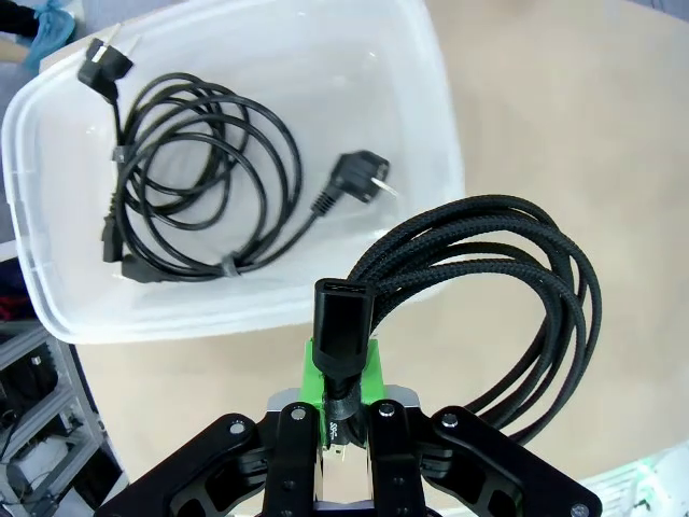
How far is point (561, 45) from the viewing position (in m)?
0.293

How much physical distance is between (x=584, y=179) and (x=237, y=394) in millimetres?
415

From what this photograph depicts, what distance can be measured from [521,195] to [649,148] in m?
0.174

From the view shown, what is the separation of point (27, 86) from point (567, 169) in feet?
1.554

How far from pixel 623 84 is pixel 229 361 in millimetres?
501

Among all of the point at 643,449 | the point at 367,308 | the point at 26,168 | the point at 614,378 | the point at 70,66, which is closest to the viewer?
the point at 367,308

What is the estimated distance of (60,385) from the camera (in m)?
1.221

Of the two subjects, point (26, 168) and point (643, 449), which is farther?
point (643, 449)

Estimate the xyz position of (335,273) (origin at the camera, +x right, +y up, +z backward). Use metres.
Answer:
(-0.006, -0.006, -0.346)

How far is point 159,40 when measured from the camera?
0.733 feet

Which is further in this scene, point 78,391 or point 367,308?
point 78,391

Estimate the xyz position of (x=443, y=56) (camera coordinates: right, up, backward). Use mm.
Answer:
(89, 185, -303)

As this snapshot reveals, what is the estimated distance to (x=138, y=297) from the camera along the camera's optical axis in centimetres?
31.8

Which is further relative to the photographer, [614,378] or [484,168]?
[614,378]

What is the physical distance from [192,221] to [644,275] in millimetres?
470

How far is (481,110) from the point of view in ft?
1.029

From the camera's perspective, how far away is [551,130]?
12.35 inches

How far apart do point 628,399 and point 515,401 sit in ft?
1.221

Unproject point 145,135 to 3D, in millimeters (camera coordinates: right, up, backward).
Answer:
(-163, 109, -284)

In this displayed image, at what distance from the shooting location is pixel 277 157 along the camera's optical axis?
0.978 feet

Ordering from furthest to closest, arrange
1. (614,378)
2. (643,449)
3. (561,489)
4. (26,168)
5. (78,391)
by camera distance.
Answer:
1. (78,391)
2. (643,449)
3. (614,378)
4. (26,168)
5. (561,489)

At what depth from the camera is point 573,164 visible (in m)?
0.320

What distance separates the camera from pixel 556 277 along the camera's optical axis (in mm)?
130
